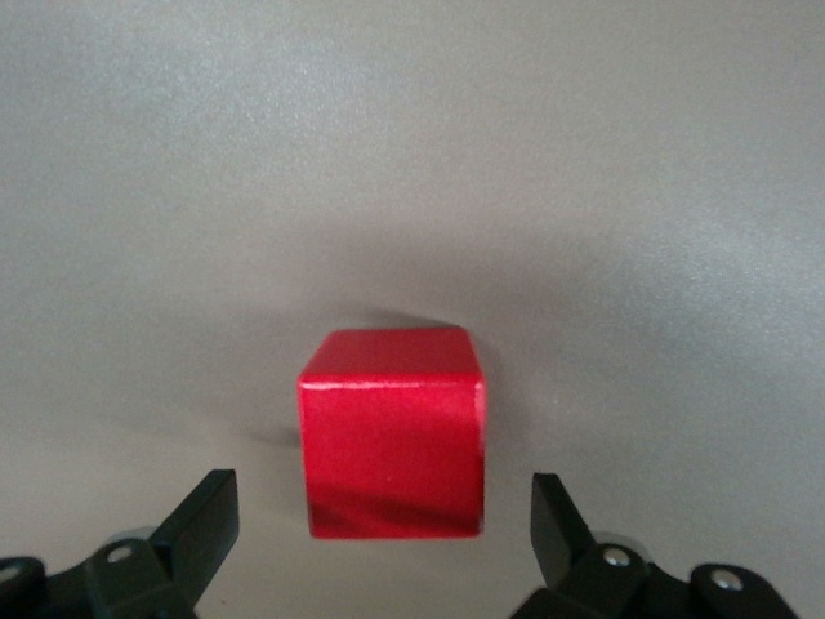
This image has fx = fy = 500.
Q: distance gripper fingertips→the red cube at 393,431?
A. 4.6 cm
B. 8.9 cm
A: A.
